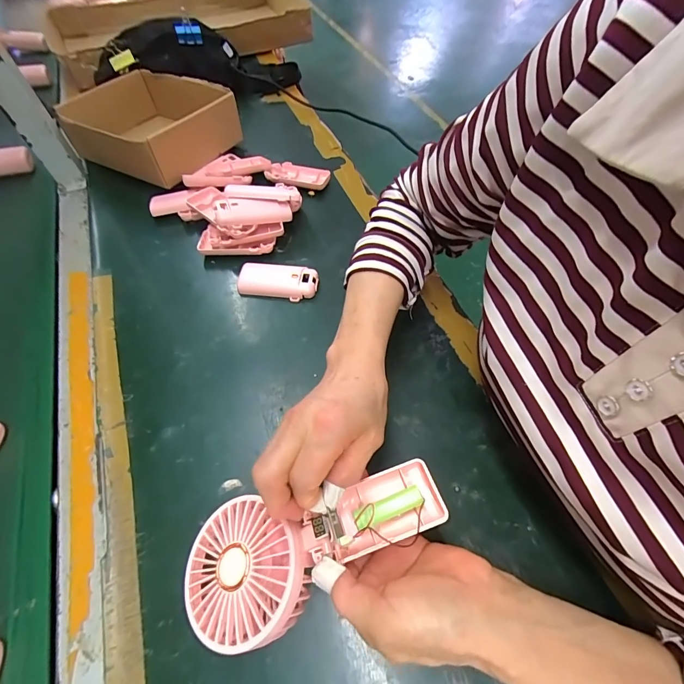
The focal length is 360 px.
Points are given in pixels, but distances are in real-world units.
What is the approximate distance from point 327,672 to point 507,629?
0.455ft

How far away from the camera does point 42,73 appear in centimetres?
81.4

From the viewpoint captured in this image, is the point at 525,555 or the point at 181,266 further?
the point at 181,266

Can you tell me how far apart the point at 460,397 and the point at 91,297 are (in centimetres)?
43.6

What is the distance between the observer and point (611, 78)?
18.3 centimetres

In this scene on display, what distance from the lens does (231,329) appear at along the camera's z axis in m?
0.406

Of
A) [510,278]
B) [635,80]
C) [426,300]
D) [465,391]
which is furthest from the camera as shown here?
[426,300]

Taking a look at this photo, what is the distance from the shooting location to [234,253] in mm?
458

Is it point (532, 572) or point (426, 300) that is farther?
point (426, 300)

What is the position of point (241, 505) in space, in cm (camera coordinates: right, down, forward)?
(-7.2, 11.7, 25.7)

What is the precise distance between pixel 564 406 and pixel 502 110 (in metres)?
0.206

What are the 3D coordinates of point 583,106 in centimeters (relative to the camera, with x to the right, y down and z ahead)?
(12.8, -12.5, 19.2)

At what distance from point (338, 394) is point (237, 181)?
0.412 meters

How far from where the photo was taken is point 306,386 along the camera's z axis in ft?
1.207

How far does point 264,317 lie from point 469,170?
0.842 ft

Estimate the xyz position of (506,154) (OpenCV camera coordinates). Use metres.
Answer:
(0.117, -0.134, 0.257)

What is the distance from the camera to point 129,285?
447 millimetres

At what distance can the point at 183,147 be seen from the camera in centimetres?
58.8

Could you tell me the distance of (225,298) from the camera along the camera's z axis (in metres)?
0.432

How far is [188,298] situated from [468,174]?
0.331 meters

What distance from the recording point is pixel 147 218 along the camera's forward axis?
506 millimetres

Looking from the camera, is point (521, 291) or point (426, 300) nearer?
point (521, 291)

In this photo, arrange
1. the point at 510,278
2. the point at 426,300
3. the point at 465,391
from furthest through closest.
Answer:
the point at 426,300, the point at 465,391, the point at 510,278
